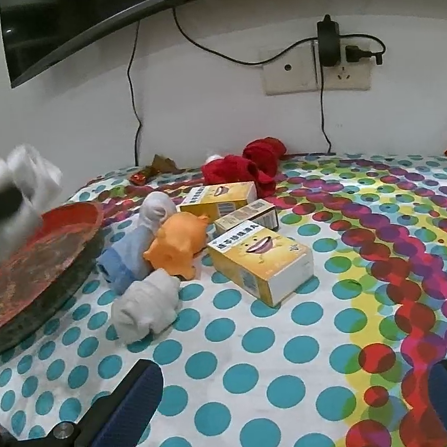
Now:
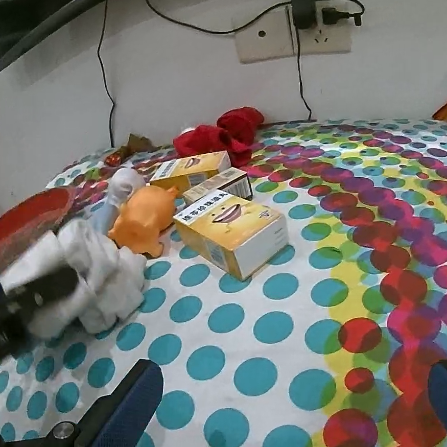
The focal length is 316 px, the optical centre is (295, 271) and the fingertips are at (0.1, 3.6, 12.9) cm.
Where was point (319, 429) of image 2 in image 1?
[341, 437]
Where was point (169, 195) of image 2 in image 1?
[202, 223]
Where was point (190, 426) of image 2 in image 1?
[227, 433]
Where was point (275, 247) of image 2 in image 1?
[302, 278]
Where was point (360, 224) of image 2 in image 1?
[378, 259]
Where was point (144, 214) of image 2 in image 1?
[179, 240]
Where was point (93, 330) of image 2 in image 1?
[127, 344]
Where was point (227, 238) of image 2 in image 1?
[261, 268]
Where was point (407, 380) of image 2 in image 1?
[416, 398]
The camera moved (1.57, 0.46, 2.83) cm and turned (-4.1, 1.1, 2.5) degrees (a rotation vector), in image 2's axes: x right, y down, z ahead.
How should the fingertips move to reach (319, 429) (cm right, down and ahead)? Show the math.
Match in image 1: (341, 437)
Lens distortion: too large to triangulate
Depth ≈ 14.2 cm
Right of the camera ≈ 1.2 cm
Down from the camera ≈ 7.8 cm
From the fingertips = (right, down, depth) − fingertips = (1.2, 7.8, 14.2) − (0.1, 3.6, 12.9) = (1.1, 4.2, 1.3) cm
Between the fingers? no
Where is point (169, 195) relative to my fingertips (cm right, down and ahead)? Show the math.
Match in image 1: (202, 223)
Lens distortion: too large to triangulate
Depth ≈ 27.7 cm
Right of the camera ≈ -11.9 cm
Down from the camera ≈ -7.2 cm
From the fingertips = (right, down, depth) − fingertips = (-11.9, -7.2, 27.7) − (0.1, 3.6, 12.9) = (-12.0, -10.8, 14.8) cm
Between the fingers? no
